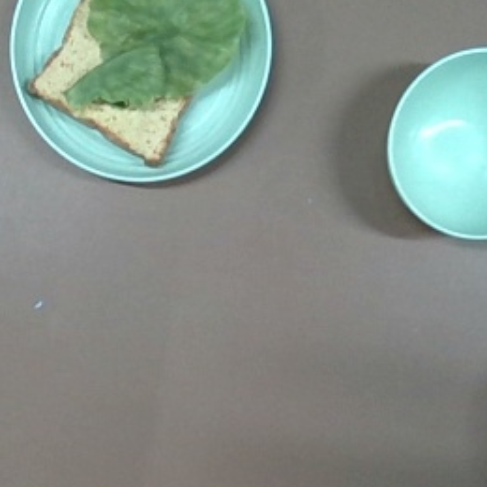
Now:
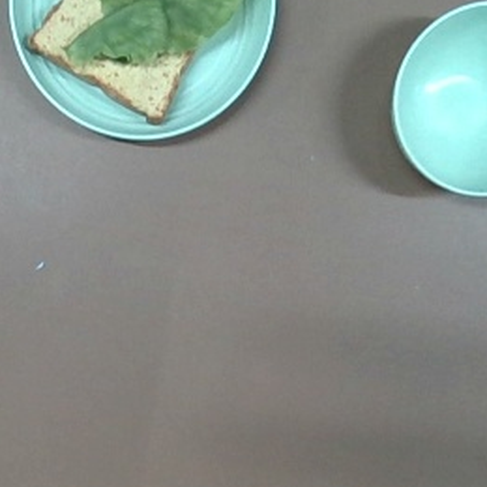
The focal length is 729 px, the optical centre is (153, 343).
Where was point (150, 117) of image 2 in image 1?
[148, 159]
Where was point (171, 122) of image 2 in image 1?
[169, 165]
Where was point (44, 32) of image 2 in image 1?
[44, 77]
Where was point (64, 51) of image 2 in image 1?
[63, 96]
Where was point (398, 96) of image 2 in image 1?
[393, 140]
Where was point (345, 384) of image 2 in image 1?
[343, 426]
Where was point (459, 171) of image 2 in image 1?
[456, 214]
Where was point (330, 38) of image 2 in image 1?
[326, 83]
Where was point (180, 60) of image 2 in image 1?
[178, 105]
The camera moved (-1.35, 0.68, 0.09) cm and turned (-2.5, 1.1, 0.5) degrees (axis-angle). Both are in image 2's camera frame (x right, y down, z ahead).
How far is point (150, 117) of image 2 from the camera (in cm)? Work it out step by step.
Same point in image 1: (148, 159)
Lens distortion: small
Without the rotation = (148, 159) rotated by (2.5, -1.1, -0.5) degrees = (132, 125)
Parallax in x = 132 - 150 = -18 px
Pixels from centre = 132 - 153 = -21 px
Depth = (focal length · move right - pixels from centre · move ahead) / parallax = (729 · (-1.35) - (-21) · 0.09) / (-18) = (-984.15 - (-1.89)) / (-18) = -982.26 / (-18) = 54.6 cm
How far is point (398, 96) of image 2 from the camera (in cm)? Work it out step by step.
Same point in image 1: (393, 140)
Lens distortion: small
Without the rotation = (393, 140) rotated by (2.5, -1.1, -0.5) degrees = (379, 105)
Parallax in x = 379 - 398 = -19 px
Pixels from centre = 379 - 153 = 226 px
Depth = (focal length · move right - pixels from centre · move ahead) / parallax = (729 · (-1.35) - 226 · 0.09) / (-19) = (-984.15 - 20.34) / (-19) = -1004.49 / (-19) = 52.9 cm
